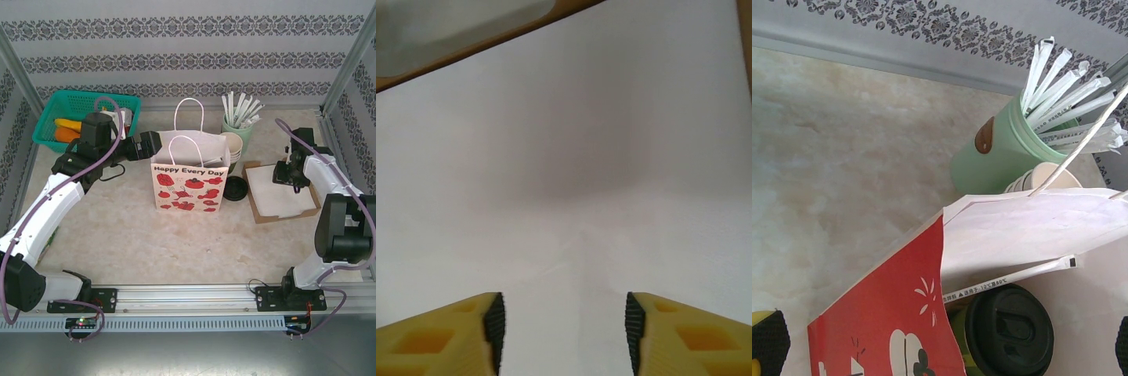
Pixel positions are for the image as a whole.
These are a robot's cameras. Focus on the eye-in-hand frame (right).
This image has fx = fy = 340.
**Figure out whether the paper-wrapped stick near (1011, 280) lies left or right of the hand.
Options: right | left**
right

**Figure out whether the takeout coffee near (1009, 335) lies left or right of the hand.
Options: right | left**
right

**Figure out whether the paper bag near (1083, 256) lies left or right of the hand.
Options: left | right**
right

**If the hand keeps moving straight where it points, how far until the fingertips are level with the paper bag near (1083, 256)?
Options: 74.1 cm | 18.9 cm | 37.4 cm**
18.9 cm

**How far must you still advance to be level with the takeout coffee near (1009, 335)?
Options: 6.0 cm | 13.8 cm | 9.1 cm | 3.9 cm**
13.8 cm

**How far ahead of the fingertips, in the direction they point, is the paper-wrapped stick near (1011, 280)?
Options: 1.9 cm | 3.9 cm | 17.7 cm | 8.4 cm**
17.7 cm

